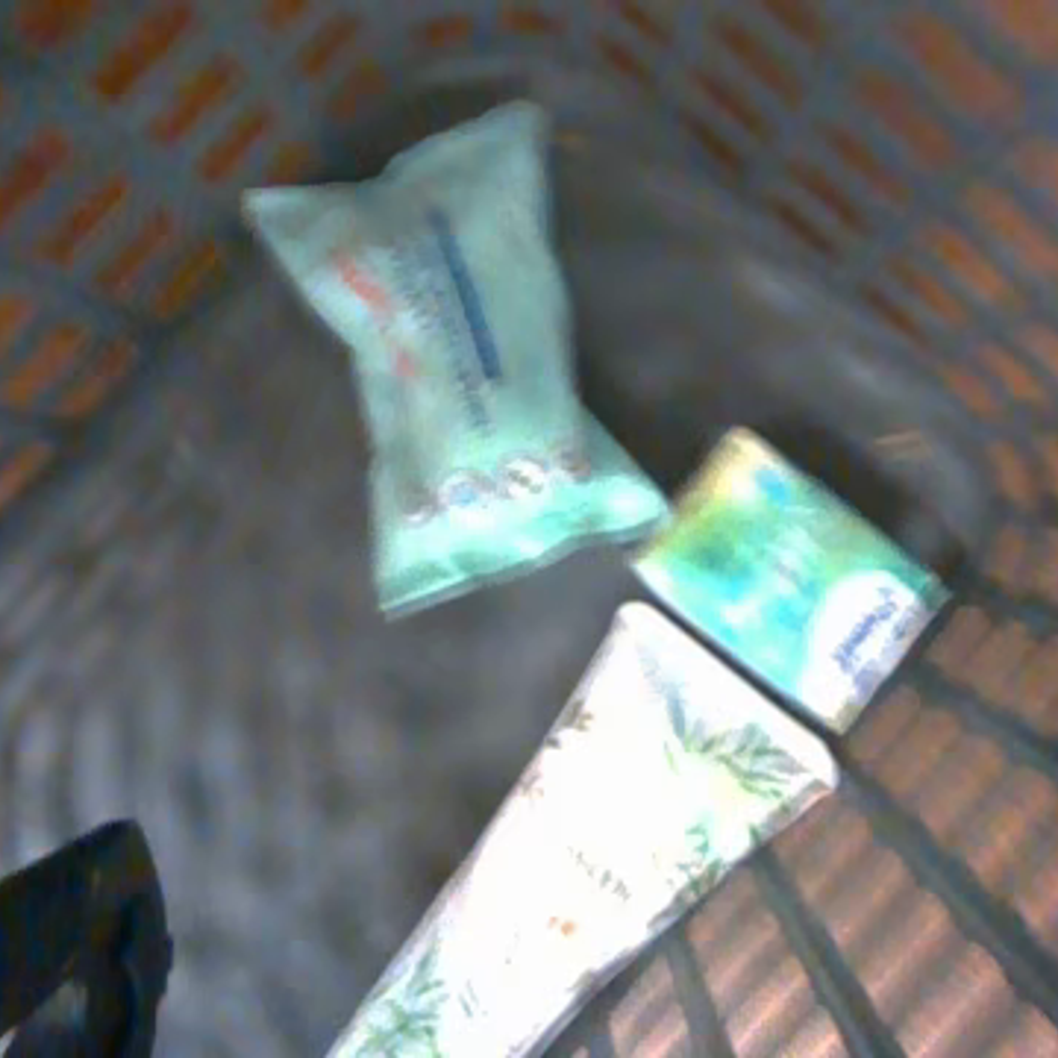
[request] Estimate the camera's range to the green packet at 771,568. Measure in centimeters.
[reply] 26.7 cm
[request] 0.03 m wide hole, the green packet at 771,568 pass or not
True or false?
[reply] false
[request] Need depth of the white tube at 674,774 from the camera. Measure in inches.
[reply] 10.7 in
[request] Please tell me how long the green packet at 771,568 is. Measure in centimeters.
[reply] 8.0 cm
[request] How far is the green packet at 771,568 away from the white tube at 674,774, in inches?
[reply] 2.5 in
